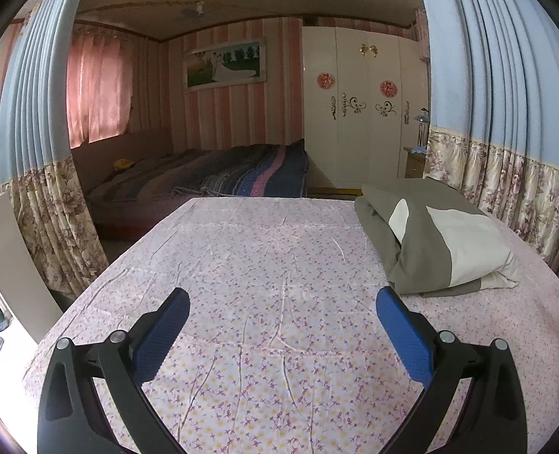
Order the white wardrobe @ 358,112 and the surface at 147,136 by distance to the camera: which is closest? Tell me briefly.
I'd say the white wardrobe @ 358,112.

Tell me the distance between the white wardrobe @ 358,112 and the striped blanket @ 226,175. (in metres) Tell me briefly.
Around 1.84m.

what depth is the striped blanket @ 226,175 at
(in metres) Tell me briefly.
Depth: 1.67m.

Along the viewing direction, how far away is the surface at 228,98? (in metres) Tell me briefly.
3.08m, roughly.

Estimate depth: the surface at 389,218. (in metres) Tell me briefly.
Roughly 0.37m.

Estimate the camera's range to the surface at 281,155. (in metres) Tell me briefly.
Maybe 2.46m.

